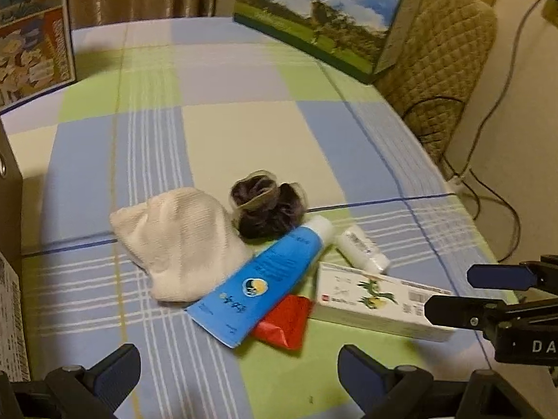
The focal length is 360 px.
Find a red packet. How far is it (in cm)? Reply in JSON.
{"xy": [285, 322], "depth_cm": 24.8}
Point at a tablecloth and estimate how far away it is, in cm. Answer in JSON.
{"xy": [249, 119], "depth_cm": 39.4}
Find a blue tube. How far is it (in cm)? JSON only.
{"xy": [263, 279], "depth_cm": 26.7}
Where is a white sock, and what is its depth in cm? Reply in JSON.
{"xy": [179, 240], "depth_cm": 25.1}
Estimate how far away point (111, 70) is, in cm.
42.3
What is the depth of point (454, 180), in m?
0.657
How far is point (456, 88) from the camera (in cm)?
70.5
